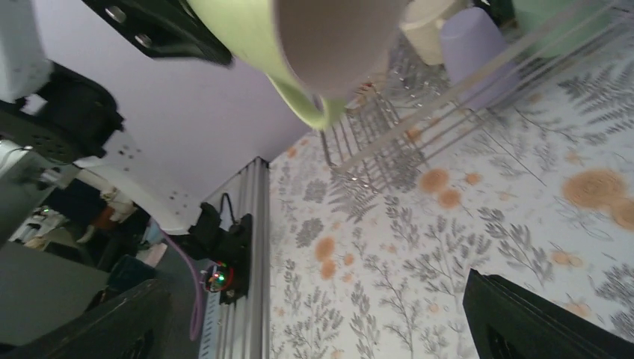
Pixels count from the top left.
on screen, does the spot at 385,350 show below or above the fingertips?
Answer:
below
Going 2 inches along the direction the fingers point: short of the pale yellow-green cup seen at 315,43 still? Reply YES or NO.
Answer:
YES
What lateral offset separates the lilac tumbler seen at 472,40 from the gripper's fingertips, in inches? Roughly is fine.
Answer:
right 6
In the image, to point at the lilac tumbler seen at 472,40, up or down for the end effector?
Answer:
up
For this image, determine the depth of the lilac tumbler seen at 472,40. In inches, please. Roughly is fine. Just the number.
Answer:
14
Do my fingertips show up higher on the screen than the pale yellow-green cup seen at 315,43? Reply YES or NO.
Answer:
NO
